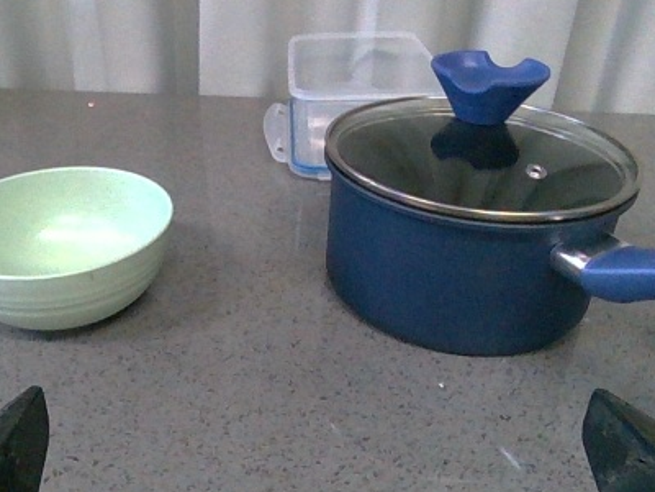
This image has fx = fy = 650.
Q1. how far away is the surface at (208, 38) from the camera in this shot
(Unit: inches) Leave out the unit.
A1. 27.8

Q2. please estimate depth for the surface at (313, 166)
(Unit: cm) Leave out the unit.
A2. 54.7

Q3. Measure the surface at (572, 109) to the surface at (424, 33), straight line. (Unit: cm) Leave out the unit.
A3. 19.5

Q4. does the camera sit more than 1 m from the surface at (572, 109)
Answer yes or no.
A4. No

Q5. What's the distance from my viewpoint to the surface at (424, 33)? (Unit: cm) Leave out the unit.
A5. 70.2

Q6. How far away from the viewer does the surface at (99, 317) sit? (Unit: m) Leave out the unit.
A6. 0.337

